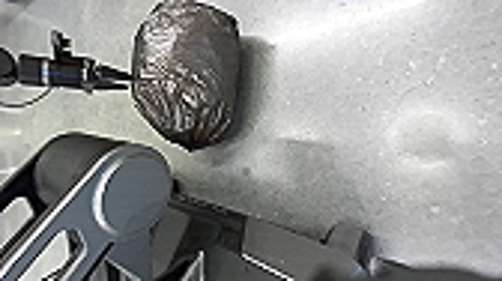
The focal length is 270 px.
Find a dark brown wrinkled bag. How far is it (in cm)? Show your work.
Location: (186, 58)
Edge pixels: (132, 74), (237, 74)
Apparent size = 237 - 132 = 105 px
Physical size ~ 24.3 cm
Distance from the camera = focal length * physical size / apparent size = 270 * 24.3 / 105 = 62.5 cm
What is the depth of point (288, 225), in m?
0.658
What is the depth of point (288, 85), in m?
0.662
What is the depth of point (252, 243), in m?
0.449
